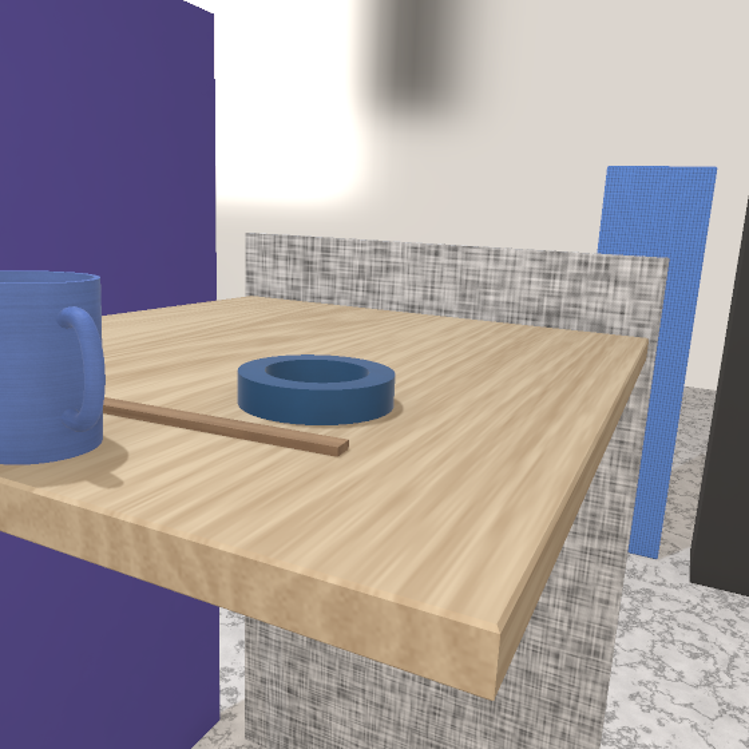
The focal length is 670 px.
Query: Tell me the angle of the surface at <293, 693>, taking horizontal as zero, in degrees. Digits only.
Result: 90
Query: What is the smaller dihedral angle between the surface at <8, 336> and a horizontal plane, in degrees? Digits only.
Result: 89
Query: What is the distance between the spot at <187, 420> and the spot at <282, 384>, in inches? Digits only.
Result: 2.6
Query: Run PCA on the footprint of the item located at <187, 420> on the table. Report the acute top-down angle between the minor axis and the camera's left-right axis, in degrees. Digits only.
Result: 69
